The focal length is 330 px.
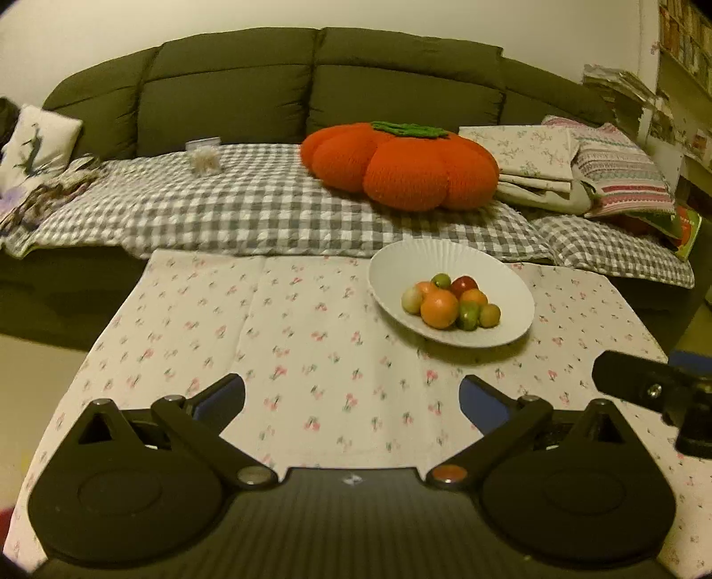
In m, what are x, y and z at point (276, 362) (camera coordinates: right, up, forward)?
(-0.075, -0.063, 0.322)

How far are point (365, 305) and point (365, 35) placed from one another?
90.7 centimetres

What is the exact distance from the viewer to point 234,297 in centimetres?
39.6

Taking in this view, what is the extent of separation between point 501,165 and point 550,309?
0.384 metres

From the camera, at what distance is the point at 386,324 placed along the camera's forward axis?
1.215 ft

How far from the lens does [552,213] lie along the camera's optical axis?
0.624 meters

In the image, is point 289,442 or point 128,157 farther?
point 128,157

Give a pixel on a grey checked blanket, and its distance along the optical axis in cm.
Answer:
[223, 209], 46.6 cm

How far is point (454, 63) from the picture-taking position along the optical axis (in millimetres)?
770

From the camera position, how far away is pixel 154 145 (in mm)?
832

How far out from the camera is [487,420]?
0.106 metres

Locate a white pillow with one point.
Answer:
(36, 143)

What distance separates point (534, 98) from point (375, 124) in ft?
2.339

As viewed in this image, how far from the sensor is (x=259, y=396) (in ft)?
0.942

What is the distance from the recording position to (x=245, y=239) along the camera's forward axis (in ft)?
1.504

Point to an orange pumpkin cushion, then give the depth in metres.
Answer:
(401, 165), 0.446 metres

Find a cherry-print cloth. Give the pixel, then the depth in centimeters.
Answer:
[289,330], 36.0 centimeters

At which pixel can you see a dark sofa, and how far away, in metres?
(232, 89), 0.785 metres

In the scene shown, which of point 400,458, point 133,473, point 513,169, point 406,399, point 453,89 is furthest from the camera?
point 453,89

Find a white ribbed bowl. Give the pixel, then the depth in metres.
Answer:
(503, 285), 0.407 metres

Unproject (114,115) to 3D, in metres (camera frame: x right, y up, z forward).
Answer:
(-0.780, 0.605, 0.753)

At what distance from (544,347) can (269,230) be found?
40.5cm

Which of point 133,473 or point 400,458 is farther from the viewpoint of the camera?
point 400,458
